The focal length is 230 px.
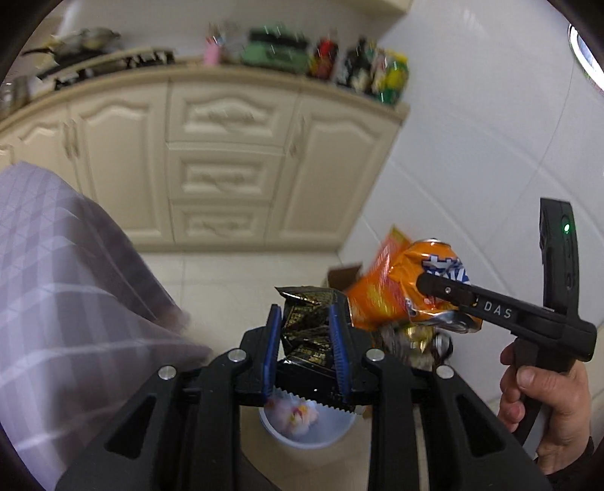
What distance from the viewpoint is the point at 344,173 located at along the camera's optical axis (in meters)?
0.873

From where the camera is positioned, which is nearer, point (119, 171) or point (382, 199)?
point (119, 171)

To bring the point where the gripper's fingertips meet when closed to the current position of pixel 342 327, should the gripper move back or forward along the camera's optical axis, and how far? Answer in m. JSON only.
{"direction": "back", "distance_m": 0.034}

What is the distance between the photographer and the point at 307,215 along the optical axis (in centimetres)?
98.8

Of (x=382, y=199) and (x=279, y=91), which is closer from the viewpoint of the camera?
(x=279, y=91)

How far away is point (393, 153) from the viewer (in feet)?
2.684

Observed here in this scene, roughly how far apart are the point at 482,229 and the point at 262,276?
870mm

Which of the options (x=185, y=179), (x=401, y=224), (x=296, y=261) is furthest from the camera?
(x=296, y=261)

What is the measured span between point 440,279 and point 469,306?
0.041m

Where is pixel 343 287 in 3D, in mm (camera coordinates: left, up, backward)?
(-175, -157, -1011)

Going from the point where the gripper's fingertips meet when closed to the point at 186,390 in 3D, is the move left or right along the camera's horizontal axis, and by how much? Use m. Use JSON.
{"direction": "left", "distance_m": 0.039}

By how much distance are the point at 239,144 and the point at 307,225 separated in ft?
1.574

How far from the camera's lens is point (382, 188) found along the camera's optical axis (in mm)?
894

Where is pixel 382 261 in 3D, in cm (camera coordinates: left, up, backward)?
(-27.9, -3.3, -79.1)

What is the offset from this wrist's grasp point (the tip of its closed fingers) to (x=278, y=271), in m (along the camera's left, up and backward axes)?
(0.117, -0.054, -0.935)

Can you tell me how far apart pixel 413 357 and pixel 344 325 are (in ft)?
2.047

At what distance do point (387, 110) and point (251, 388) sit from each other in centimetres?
90.5

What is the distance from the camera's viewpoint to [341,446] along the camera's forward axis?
585 millimetres

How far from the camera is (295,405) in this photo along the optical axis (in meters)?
0.618

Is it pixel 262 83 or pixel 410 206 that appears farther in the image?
pixel 410 206

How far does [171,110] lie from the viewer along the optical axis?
52.3 cm

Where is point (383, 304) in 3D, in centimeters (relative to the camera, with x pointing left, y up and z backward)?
(-27.3, -17.7, -75.3)

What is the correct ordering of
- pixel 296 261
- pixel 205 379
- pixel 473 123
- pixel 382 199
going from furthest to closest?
pixel 296 261 > pixel 382 199 > pixel 473 123 > pixel 205 379

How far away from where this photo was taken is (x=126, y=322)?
0.120 metres

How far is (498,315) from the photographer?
0.107m

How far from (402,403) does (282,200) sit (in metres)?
0.888

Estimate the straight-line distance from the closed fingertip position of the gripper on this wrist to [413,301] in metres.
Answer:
0.101
